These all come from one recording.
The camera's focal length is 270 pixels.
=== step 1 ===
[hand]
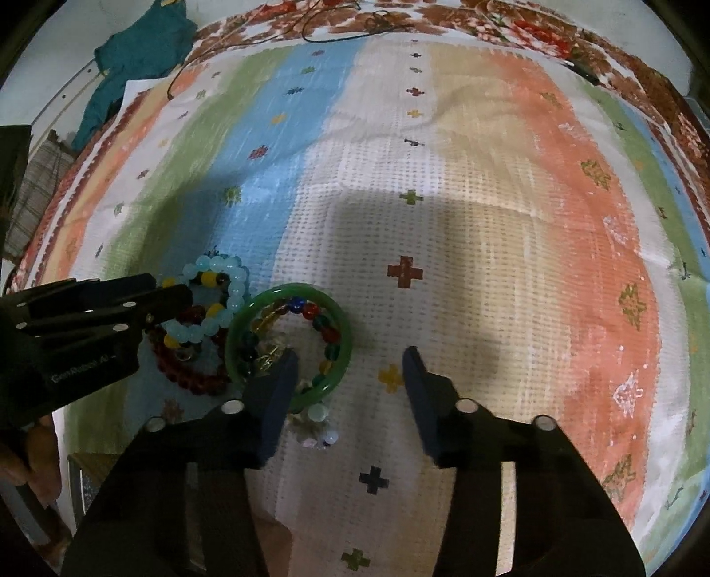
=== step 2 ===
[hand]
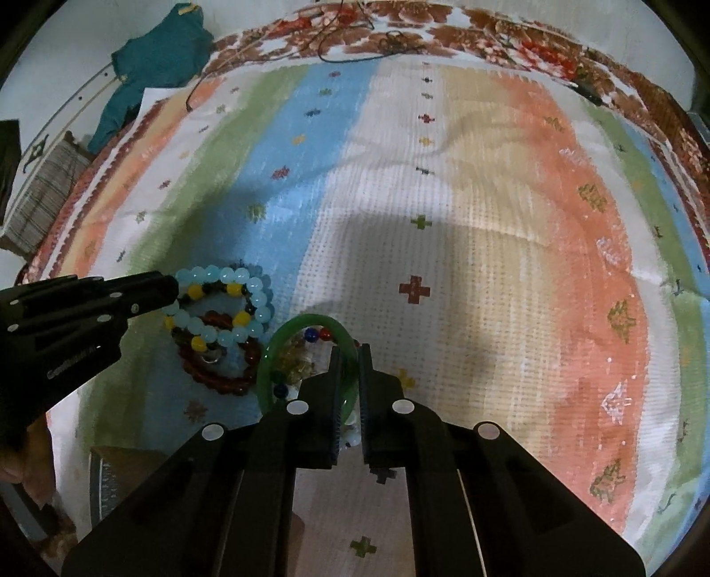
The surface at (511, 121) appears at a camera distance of 25.0 cm.
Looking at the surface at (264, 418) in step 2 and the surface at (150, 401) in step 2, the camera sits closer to the surface at (264, 418) in step 2.
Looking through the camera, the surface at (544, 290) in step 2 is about 16.6 cm away.
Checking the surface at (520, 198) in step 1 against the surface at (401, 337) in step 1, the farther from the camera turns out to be the surface at (520, 198) in step 1.
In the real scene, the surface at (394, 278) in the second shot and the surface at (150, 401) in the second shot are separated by 22.4 cm, point to point.
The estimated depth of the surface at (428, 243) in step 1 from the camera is 16.1 cm.
